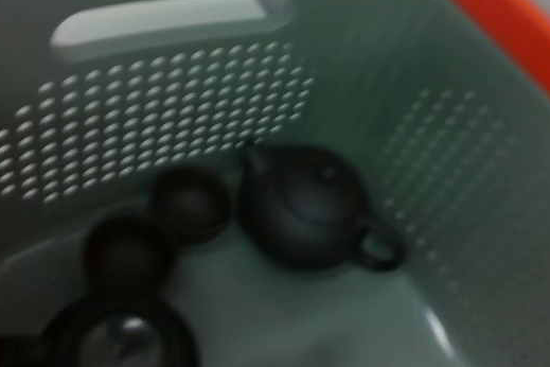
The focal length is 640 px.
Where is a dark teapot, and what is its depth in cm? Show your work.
Position in the image: (303, 198)
Endpoints: (321, 268), (325, 149)
Apparent span = sqrt((325 - 321)^2 + (268 - 149)^2) = 119 px
Real span ≈ 7.2 cm
Distance = focal length * real span / apparent span = 640 * 7.2 / 119 = 38.7 cm
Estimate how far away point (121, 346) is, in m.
0.296
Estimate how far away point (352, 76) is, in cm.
37.0
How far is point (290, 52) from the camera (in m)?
0.348
